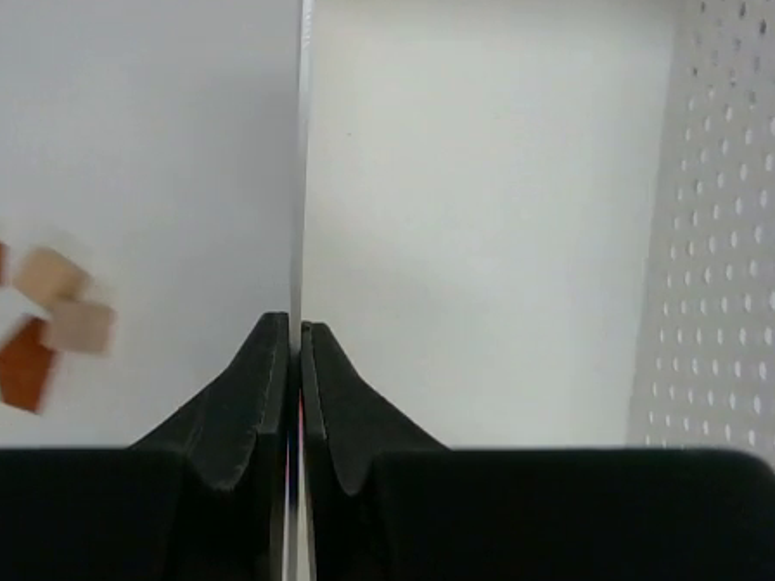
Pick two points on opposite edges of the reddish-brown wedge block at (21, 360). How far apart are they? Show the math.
Physical size: about 5.5 cm
Edge pixels: (8, 403), (35, 319)
Size in the image = sqrt((35 - 8)^2 + (403 - 319)^2) = 88 px
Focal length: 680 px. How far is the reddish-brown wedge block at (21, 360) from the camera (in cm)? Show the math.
Distance = focal length * physical size / size in the image = 680 * 5.5 / 88 = 42.5 cm
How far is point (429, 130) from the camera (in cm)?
19.3
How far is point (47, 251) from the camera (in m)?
0.43
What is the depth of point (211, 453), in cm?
7.7
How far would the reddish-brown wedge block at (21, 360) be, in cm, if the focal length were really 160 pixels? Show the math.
Distance = focal length * physical size / size in the image = 160 * 5.5 / 88 = 10.0 cm
